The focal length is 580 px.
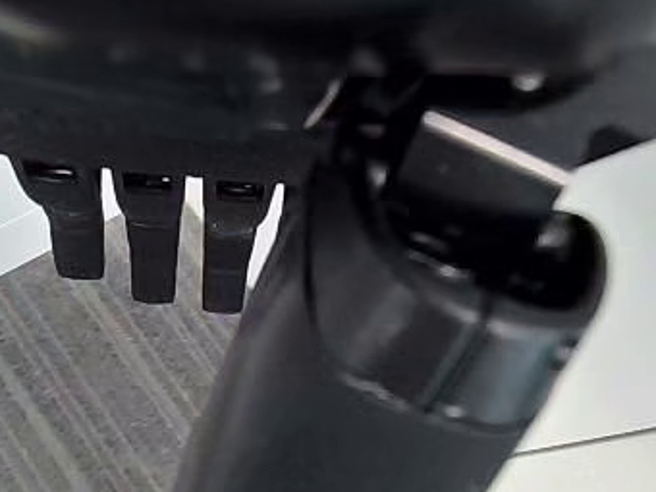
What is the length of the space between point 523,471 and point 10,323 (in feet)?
1.643

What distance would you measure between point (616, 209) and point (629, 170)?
0.065ft

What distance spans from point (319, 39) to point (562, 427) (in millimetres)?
388

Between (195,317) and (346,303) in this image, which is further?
(195,317)

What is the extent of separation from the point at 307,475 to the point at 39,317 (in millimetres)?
607

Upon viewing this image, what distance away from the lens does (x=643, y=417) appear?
1.071ft

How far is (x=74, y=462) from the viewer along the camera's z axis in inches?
21.21

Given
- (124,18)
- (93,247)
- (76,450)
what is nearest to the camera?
(124,18)

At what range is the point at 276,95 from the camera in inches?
2.14

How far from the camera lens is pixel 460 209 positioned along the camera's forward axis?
54mm

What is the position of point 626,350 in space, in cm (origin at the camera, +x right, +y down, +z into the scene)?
(14.6, 5.3, 31.2)

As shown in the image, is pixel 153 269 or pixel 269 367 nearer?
pixel 269 367

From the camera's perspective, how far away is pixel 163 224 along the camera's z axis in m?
0.145

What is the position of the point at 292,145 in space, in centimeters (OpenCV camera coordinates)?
(-0.4, -1.1, 6.7)

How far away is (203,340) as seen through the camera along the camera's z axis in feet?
2.052

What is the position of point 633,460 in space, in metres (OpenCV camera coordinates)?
(0.172, 0.123, 0.349)

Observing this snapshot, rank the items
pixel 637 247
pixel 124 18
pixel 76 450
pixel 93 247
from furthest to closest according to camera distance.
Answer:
pixel 76 450
pixel 637 247
pixel 93 247
pixel 124 18

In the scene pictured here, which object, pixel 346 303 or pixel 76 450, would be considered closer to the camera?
pixel 346 303

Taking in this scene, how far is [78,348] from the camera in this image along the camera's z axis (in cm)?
58.3

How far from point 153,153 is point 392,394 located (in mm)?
48

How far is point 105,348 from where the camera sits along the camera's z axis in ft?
1.941

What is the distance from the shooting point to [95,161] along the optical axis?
0.083 metres

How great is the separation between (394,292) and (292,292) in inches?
0.41
